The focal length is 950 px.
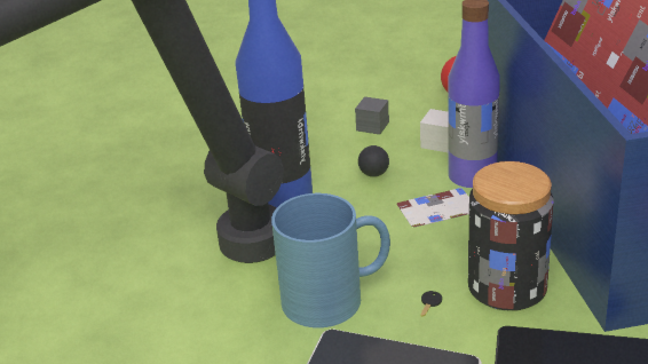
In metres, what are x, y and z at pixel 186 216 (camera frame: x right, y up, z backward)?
(-0.168, -0.042, -1.163)

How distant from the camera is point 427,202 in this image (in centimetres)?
115.4

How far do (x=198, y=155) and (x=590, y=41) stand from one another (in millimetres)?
530

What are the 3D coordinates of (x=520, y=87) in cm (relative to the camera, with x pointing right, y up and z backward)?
(22.2, 10.7, -107.6)

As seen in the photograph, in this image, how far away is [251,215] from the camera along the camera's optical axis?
1.058 m

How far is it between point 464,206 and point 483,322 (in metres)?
0.203

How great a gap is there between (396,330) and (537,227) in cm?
17.6

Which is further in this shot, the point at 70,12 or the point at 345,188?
the point at 345,188

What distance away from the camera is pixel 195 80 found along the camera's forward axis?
92.5 cm

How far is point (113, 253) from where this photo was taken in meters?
1.110

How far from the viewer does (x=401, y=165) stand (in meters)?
1.228

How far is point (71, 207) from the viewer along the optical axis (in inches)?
47.09

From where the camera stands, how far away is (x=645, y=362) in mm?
900

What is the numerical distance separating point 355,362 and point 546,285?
21.9cm

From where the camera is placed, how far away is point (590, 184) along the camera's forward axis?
0.923 meters
